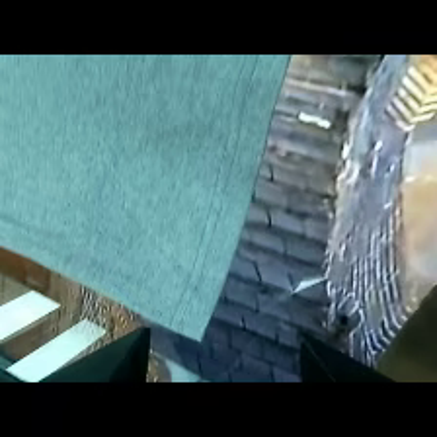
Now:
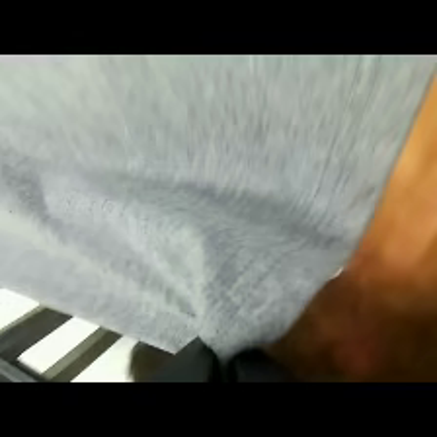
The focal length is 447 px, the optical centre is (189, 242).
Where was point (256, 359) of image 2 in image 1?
on the gripper
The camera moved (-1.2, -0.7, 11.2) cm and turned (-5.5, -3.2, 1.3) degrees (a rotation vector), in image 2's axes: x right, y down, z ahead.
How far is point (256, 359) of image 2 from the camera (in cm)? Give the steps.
In image 1: it moves with the camera, so can't triangulate
Depth by eye: about 12.9 cm
